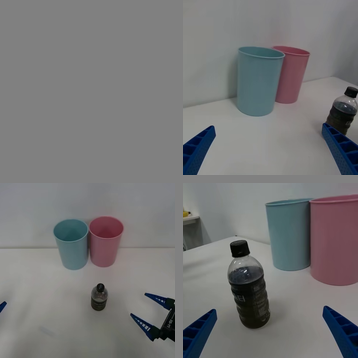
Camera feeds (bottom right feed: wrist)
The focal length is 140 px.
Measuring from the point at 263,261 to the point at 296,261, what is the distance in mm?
164

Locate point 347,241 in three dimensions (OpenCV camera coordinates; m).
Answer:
(0.185, -0.069, 0.345)

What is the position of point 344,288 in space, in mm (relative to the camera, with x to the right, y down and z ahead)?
(204, 49, 394)

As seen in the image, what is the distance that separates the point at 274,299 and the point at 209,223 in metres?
1.258

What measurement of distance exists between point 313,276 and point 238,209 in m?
0.675

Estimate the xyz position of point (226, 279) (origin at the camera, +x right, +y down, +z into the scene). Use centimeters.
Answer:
(-15.6, 3.1, 50.9)

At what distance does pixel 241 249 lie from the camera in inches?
9.40

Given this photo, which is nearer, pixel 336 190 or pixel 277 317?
pixel 277 317

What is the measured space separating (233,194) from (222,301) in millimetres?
730

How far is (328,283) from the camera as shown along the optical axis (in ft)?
1.364

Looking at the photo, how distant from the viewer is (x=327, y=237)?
359mm

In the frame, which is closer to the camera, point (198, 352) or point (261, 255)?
point (198, 352)

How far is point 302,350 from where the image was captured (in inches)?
10.02

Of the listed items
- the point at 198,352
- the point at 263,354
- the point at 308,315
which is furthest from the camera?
the point at 308,315

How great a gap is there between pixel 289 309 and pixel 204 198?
4.169 ft

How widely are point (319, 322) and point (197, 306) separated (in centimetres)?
31.9

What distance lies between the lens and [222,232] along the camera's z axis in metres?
1.206

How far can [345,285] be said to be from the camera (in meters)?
0.405

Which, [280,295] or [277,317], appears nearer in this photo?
[277,317]

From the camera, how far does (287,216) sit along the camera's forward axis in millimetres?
420

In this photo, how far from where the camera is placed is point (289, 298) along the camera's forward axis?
1.254 feet

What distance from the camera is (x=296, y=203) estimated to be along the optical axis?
401 millimetres

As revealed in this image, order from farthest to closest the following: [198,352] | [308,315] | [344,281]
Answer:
[344,281]
[308,315]
[198,352]
